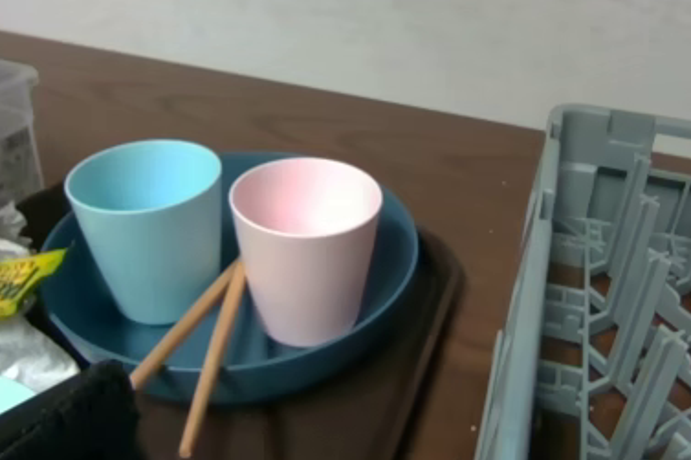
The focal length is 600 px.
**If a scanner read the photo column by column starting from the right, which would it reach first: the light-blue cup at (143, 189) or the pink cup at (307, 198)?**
The pink cup

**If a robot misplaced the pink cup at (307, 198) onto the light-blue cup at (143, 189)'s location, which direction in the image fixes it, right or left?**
Right

